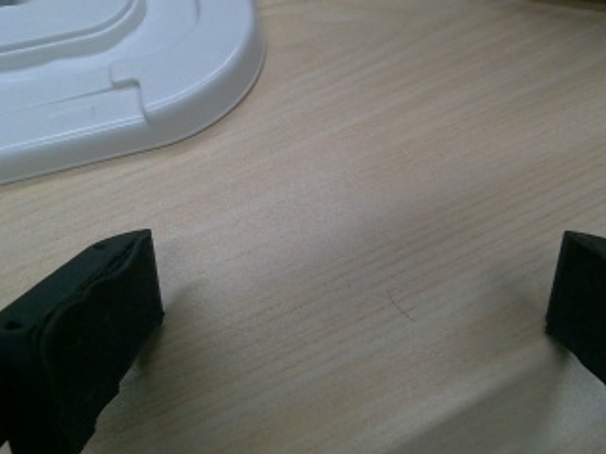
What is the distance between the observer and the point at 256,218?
0.378 feet

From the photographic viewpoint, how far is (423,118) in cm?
12.8

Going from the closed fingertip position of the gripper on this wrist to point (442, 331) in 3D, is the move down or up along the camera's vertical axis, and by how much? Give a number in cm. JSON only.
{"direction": "down", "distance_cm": 1.8}

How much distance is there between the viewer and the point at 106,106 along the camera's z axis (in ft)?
0.395

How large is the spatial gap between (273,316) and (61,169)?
78mm

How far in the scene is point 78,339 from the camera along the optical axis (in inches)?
2.49

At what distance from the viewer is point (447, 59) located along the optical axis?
13.9 centimetres

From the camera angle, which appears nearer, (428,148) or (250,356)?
(250,356)

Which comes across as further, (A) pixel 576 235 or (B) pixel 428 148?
(B) pixel 428 148

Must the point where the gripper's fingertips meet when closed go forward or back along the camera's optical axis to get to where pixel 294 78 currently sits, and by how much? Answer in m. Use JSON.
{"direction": "forward", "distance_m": 0.024}

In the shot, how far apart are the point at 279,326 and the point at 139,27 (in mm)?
106

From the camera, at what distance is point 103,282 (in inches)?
2.72

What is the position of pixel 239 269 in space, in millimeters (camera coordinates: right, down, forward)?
(-17, 11, 109)

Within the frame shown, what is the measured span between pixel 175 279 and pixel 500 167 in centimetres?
9.8

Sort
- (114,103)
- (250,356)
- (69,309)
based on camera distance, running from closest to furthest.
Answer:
(69,309) → (250,356) → (114,103)

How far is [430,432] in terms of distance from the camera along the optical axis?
9.0 centimetres

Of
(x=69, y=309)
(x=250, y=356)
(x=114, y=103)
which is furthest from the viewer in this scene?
(x=114, y=103)

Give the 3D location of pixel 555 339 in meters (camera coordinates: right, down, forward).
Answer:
(0.062, 0.028, 0.098)

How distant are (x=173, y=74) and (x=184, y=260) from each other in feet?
0.184

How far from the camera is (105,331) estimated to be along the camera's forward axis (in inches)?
2.73

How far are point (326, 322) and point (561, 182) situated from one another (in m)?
0.080

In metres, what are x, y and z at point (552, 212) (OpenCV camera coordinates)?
(0.070, -0.004, 0.113)

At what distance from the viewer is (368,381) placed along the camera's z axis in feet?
0.313

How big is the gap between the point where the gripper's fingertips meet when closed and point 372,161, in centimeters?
2.9

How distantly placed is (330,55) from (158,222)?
0.081 m

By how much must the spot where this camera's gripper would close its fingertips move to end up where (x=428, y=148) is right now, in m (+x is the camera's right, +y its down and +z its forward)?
(0.024, -0.031, 0.010)
